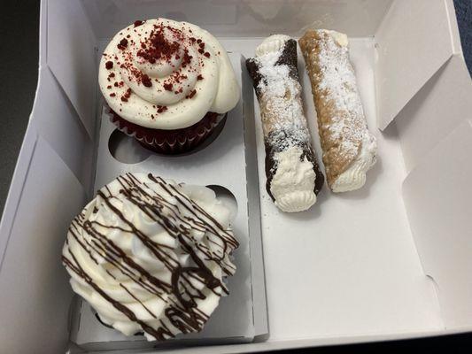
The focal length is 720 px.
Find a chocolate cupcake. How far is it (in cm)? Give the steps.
Location: (150, 255)
Edges: (65, 242), (234, 267)
Size in the image = √((234 - 65)² + (267 - 242)²) = 171 px
Physical size ≈ 8.2 cm
Depth = focal length × physical size / size in the image = 720 × 8.2 / 171 = 34.5 cm
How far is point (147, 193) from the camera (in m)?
0.356
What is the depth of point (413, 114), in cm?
43.3
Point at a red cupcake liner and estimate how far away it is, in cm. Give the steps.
Location: (172, 136)
Edges: (120, 130), (220, 130)
Size in the image = 220 - 120 = 100 px
Physical size ≈ 5.6 cm
Depth = focal length × physical size / size in the image = 720 × 5.6 / 100 = 40.3 cm
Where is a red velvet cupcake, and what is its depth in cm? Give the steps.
Location: (167, 84)
Edges: (111, 42), (220, 125)
Size in the image = √((220 - 111)² + (125 - 42)²) = 137 px
Physical size ≈ 7.4 cm
Depth = focal length × physical size / size in the image = 720 × 7.4 / 137 = 38.9 cm
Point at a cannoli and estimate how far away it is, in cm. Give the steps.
Location: (285, 126)
Edges: (271, 36), (297, 210)
Size in the image = √((297 - 271)² + (210 - 36)²) = 176 px
Physical size ≈ 10.2 cm
Depth = focal length × physical size / size in the image = 720 × 10.2 / 176 = 41.7 cm
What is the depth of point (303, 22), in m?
0.467
